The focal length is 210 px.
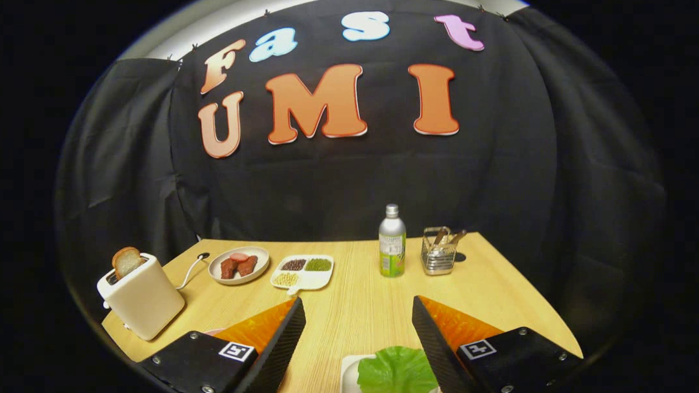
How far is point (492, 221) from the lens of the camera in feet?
2.177

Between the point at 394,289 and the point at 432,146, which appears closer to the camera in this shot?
the point at 394,289

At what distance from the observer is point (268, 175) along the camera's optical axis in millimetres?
806

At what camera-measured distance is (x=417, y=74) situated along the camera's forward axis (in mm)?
586

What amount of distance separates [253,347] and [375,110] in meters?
0.726

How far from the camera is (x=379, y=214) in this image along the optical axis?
0.743 m

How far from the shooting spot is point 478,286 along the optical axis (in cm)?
36.7

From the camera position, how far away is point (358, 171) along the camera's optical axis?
719 millimetres

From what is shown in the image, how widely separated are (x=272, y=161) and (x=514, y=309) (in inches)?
35.89

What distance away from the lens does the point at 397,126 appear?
0.651 metres

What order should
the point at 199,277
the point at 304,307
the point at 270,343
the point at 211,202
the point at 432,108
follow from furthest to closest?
the point at 211,202 → the point at 432,108 → the point at 199,277 → the point at 304,307 → the point at 270,343

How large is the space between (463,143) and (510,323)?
2.028ft

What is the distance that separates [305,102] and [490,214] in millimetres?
824

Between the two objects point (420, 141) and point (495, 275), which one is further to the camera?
point (420, 141)

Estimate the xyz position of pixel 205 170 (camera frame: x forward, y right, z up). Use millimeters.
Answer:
(898, -735, 168)

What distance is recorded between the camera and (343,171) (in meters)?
0.730

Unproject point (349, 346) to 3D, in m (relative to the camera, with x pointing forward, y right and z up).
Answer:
(0.267, -0.004, -0.285)
